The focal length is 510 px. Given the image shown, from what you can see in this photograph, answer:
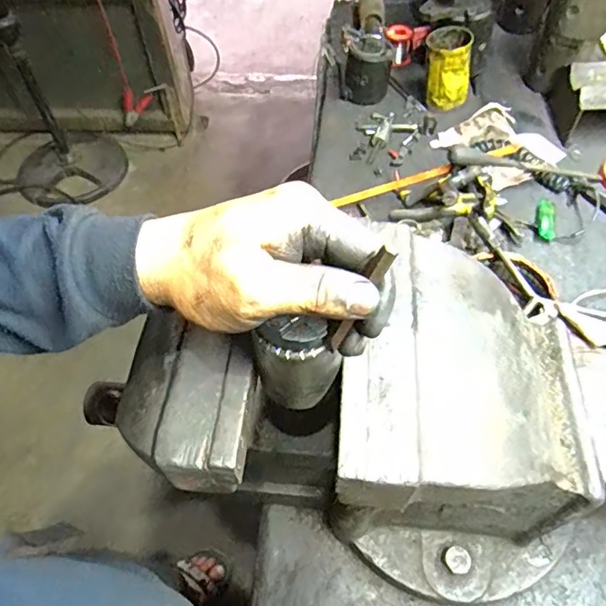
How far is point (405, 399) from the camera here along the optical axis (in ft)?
1.035

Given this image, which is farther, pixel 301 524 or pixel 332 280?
pixel 301 524

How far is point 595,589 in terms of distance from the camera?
1.575 ft

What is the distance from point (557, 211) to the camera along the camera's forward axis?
0.738 meters

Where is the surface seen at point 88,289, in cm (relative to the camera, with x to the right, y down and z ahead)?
(-11.0, -0.7, 26.2)

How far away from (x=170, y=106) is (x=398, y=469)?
76.51 inches

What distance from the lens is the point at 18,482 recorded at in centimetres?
133.0

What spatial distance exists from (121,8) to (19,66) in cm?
39.9

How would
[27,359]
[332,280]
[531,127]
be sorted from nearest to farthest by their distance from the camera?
1. [332,280]
2. [531,127]
3. [27,359]

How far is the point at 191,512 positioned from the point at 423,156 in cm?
99.5

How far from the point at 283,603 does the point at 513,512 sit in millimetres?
236

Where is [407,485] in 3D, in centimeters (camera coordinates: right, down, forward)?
(5.9, 10.3, 28.9)

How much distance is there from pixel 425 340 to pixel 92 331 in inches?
8.18

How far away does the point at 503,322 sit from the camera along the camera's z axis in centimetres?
37.9

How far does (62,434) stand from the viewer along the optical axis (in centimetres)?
140.3

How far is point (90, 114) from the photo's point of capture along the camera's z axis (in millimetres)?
1905

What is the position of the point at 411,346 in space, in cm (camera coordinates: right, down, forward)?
(7.1, 2.9, 33.6)

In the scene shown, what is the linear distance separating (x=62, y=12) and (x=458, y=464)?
1.838 meters

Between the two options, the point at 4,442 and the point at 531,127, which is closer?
the point at 531,127

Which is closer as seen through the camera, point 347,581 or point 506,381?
point 506,381

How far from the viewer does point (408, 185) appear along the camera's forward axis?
0.737 meters

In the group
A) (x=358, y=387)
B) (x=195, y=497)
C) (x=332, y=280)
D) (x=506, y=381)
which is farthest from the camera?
(x=195, y=497)

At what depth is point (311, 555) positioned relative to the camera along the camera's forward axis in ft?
1.659
